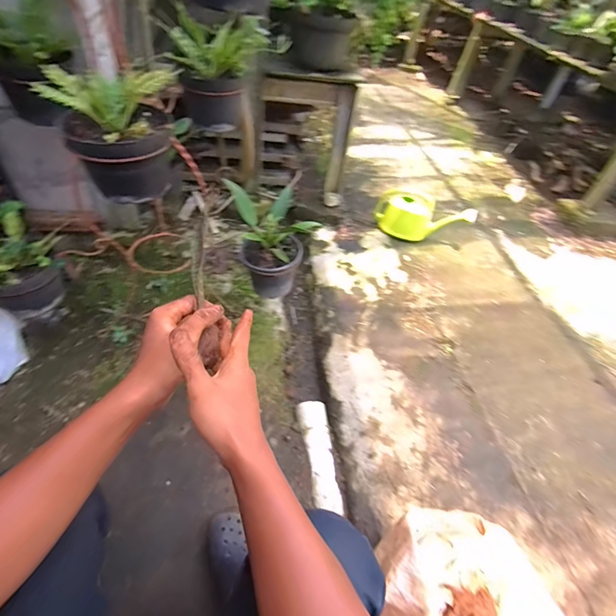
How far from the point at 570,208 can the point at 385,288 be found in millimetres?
1222

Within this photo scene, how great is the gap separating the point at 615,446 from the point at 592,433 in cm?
6.2

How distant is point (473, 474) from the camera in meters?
0.934

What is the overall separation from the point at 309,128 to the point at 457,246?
4.238 ft

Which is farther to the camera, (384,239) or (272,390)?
(384,239)

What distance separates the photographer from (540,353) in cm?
120.8

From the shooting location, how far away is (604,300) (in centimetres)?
144.0

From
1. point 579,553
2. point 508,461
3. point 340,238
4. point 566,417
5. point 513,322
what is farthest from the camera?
point 340,238

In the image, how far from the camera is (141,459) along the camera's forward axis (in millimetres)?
895

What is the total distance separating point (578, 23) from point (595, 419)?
6.815 ft

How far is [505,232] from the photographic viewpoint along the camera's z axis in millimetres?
1715

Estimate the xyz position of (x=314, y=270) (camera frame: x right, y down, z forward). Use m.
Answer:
(0.026, -0.150, 1.433)

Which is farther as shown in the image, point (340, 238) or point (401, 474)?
point (340, 238)

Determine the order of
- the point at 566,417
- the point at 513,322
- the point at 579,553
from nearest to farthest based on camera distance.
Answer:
the point at 579,553 < the point at 566,417 < the point at 513,322

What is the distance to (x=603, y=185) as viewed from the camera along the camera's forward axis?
1646 mm

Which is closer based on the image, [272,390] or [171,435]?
[171,435]

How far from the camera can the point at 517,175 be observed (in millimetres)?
2167

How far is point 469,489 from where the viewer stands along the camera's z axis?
35.71 inches

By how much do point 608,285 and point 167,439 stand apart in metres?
1.805

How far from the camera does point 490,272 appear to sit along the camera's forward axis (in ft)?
4.820

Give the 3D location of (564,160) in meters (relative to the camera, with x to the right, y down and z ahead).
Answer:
(1.647, -0.945, 2.289)

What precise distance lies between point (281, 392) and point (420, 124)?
2335 millimetres

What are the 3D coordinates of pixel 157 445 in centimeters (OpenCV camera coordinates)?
(-38.7, 35.3, 91.7)
